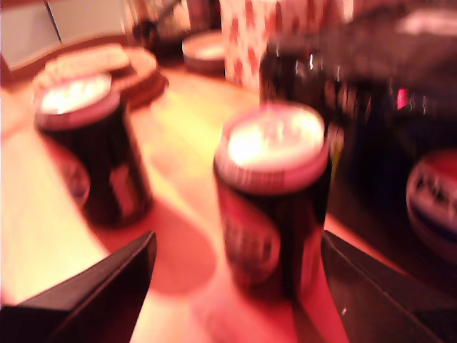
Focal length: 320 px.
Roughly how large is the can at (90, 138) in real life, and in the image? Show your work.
Actual span ≈ 12.2 cm
Opposite edges: (63, 81), (130, 221)
Apparent span = √((130 − 63)² + (221 − 81)²) = 155 px
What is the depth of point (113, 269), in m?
0.096
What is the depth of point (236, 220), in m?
0.176
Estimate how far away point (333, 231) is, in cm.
26.1
